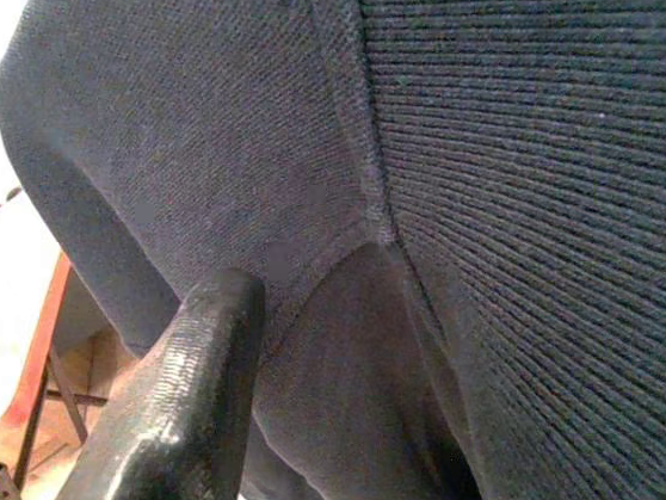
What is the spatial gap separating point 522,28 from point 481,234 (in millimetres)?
27

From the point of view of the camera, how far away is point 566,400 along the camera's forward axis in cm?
6.5

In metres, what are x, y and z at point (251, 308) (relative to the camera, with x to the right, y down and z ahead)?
(-0.015, 0.011, 0.090)

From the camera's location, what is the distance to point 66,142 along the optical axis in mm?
117

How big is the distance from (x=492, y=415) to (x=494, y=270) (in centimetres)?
2.6

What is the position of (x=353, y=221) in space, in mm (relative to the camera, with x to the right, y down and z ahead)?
(4, -6, 96)

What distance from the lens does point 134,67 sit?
94mm

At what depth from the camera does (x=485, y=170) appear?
0.067 m

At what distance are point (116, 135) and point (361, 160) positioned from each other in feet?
0.188

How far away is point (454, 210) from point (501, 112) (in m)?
0.016

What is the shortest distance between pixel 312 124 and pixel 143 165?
4.2 cm

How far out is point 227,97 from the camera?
88 mm

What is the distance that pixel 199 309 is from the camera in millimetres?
83

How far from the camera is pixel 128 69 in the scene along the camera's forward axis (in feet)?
0.311

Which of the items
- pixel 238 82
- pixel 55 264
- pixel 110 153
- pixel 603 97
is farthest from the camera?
pixel 55 264

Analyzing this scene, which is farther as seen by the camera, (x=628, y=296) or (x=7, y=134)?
(x=7, y=134)

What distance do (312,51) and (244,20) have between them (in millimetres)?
13

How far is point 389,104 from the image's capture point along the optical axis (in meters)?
0.072

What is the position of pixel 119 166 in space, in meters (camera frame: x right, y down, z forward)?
(-0.048, -0.019, 0.109)

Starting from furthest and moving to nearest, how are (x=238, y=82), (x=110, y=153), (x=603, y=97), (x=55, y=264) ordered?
1. (x=55, y=264)
2. (x=110, y=153)
3. (x=238, y=82)
4. (x=603, y=97)

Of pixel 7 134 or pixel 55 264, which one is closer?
pixel 7 134

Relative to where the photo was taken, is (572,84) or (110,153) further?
(110,153)

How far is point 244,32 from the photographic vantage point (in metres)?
0.080
